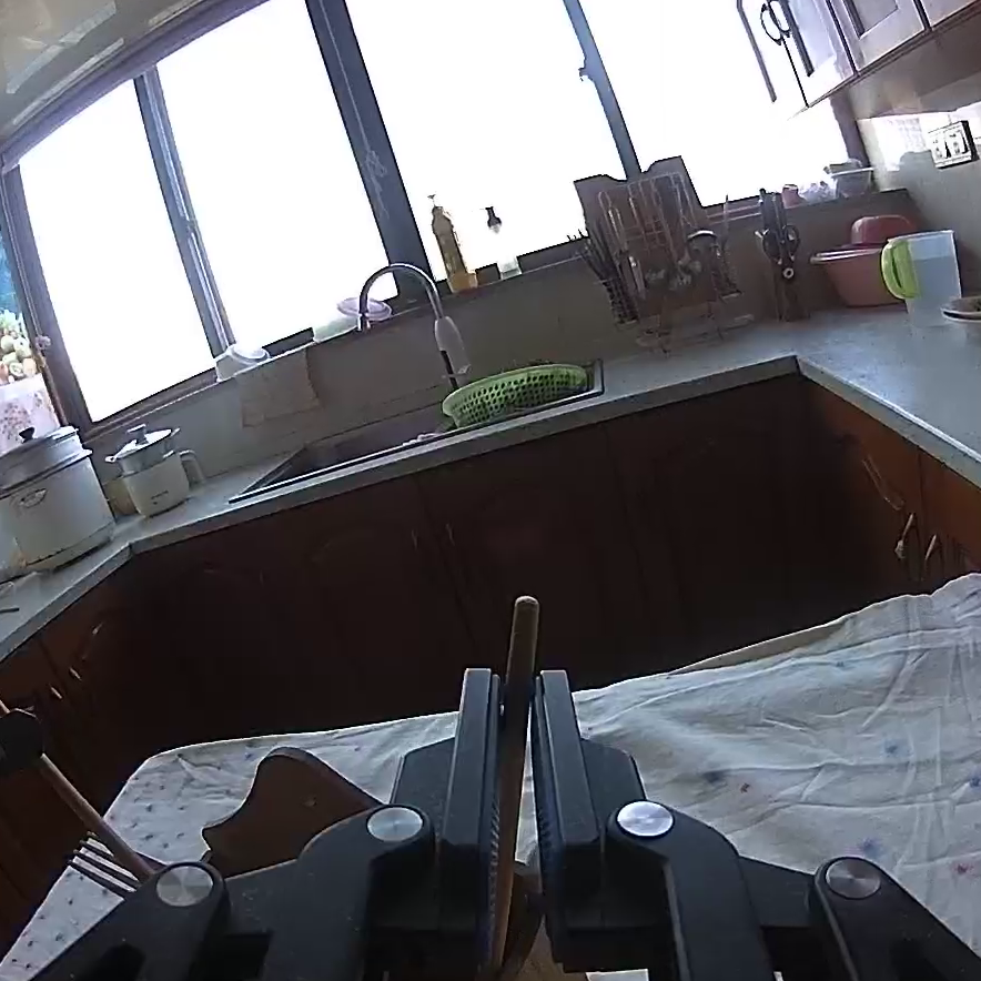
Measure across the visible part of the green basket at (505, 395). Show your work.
Actual span ≈ 29.1 cm
Opposite edges: (443, 412), (586, 372)
Span in pixels = sqrt((586 - 443)^2 + (412 - 372)^2) = 148 px
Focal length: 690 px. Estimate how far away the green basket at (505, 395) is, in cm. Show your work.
Depth = focal length * actual span / span in pixels = 690 * 29.1 / 148 = 135.7 cm
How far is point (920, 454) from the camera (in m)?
0.65
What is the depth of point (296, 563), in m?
1.32
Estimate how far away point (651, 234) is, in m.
1.35
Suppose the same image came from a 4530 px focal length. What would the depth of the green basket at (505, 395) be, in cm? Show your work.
Depth = focal length * actual span / span in pixels = 4530 * 29.1 / 148 = 890.7 cm
